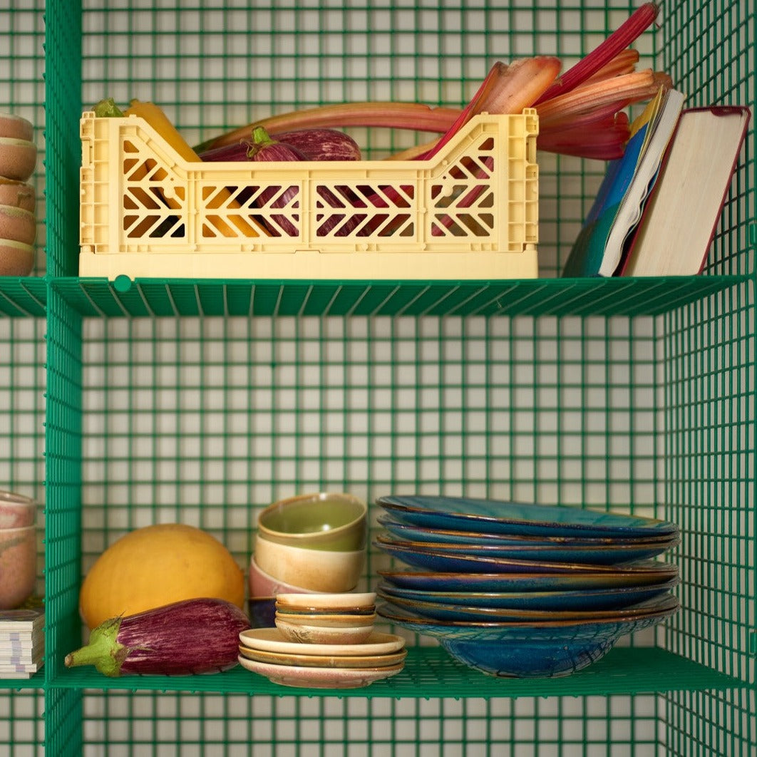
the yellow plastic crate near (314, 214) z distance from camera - 4.2 ft.
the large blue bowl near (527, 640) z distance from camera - 4.1 ft.
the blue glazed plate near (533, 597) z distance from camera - 4.0 ft.
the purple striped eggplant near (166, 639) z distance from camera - 4.1 ft.
